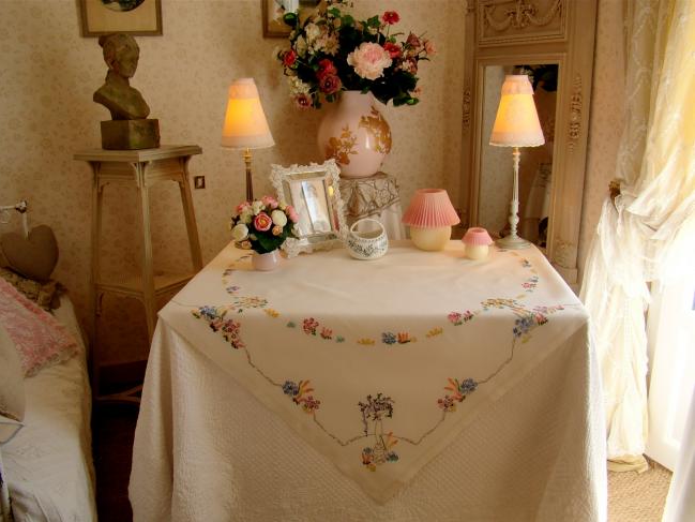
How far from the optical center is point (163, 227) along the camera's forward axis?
2.66 metres

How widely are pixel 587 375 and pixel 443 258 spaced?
0.62 meters

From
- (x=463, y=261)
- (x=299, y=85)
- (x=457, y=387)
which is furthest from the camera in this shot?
(x=299, y=85)

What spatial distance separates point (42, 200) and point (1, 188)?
0.16 meters

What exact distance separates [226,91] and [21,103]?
0.84 metres

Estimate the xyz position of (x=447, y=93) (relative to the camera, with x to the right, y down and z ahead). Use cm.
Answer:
(47, -79, 273)

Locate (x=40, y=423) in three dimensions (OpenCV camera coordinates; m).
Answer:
(-0.88, 0.47, 1.66)

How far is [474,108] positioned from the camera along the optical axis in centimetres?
256

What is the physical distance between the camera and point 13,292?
2.08m

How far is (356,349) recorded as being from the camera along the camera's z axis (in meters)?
1.55

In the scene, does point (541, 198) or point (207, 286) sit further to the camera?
point (541, 198)

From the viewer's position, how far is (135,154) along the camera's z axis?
82.9 inches

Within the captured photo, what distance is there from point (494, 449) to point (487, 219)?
4.01 feet

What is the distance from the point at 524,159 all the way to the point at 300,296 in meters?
1.20

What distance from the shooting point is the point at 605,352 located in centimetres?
206

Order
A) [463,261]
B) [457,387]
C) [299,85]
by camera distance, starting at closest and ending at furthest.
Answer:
[457,387] < [463,261] < [299,85]

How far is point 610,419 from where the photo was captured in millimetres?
2089

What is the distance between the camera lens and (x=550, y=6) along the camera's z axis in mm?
2130

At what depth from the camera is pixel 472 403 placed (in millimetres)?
1539

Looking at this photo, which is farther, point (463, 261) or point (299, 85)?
point (299, 85)

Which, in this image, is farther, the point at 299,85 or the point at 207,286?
the point at 299,85

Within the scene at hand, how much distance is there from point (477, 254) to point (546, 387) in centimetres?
52

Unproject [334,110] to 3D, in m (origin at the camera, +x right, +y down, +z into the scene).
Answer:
(-0.05, -0.60, 2.32)
